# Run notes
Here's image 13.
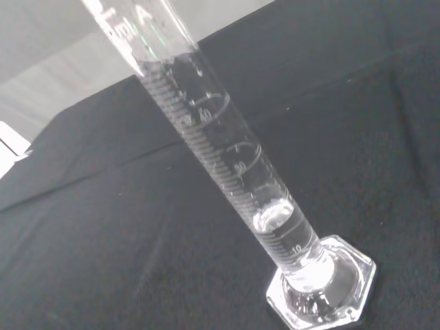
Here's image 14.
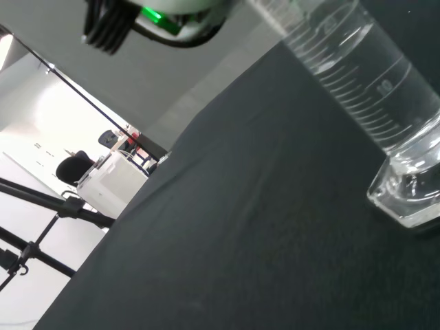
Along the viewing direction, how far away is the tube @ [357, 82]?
approx. 14.2 centimeters
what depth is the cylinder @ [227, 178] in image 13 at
approx. 18.2 centimeters
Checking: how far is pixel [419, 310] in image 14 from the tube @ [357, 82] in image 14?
approx. 7.4 centimeters
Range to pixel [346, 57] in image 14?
approx. 13.9 centimeters
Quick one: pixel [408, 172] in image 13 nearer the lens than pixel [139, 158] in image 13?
yes
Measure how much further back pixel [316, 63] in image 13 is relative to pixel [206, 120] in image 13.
approx. 28.3 centimeters
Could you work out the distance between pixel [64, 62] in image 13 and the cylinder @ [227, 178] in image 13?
approx. 190.6 centimeters
